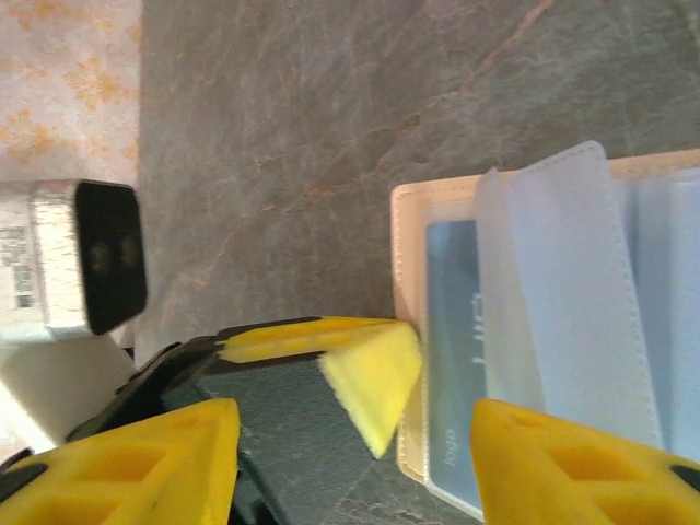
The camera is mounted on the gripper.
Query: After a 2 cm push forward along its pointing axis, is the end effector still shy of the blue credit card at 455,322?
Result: yes
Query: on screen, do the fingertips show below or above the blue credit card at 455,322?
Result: below
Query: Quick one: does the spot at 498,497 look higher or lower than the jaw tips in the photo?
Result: lower
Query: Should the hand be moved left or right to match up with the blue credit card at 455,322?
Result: right
